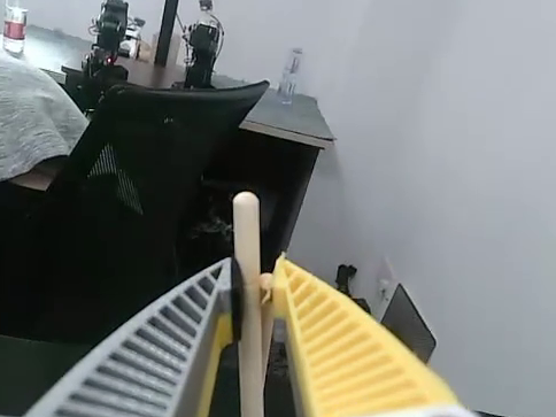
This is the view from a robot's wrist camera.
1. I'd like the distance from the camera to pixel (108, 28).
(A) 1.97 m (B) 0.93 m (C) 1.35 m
C
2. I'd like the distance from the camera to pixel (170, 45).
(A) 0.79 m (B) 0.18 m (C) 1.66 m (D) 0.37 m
C
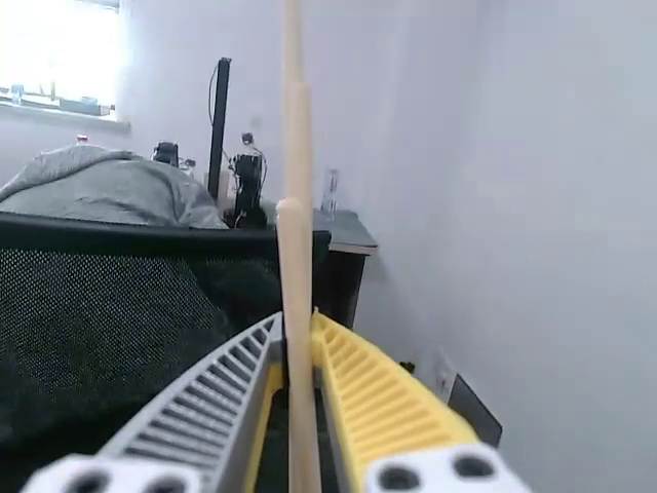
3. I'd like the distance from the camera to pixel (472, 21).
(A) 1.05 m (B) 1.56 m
B
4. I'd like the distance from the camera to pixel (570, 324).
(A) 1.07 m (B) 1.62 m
A
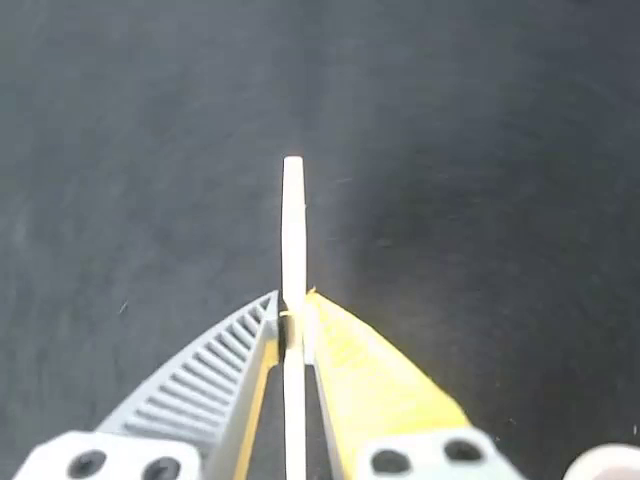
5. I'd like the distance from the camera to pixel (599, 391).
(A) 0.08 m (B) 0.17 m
B
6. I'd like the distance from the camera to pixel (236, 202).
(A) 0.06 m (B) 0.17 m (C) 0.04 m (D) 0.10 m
B
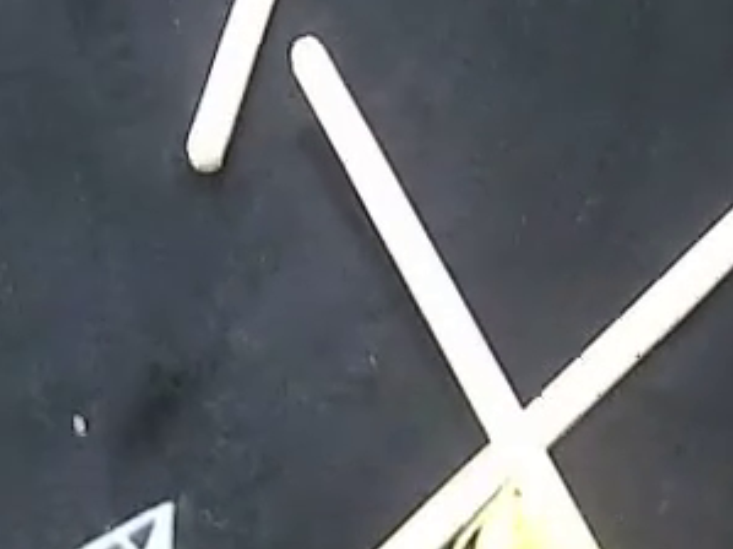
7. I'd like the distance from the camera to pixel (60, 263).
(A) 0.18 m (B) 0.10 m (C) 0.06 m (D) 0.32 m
A
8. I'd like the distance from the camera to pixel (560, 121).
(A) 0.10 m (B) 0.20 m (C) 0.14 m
B
